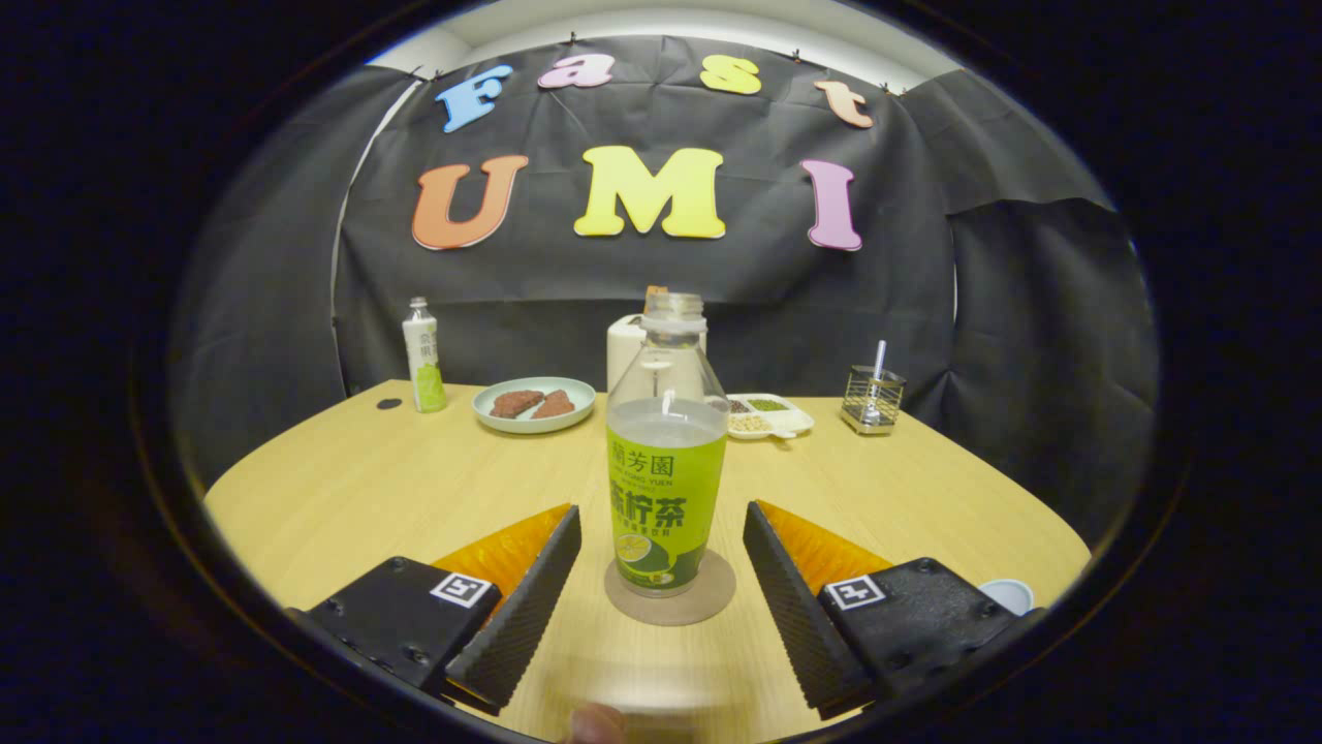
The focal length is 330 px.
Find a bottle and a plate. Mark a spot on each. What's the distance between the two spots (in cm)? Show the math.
Bottle: at (667, 406), depth ≈ 14.5 cm
Plate: at (525, 425), depth ≈ 40.7 cm
Difference in the image plane ≈ 19.9 cm
Depth difference = 40.7 − 14.5 = 26.2 cm
Distance = √(difference in the image plane² + depth difference²) = √(19.9² + 26.2²) = 32.9 cm
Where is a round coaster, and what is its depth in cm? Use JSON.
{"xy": [686, 608], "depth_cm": 16.7}
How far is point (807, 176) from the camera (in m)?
0.657
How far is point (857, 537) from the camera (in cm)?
22.9
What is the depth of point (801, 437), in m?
0.459
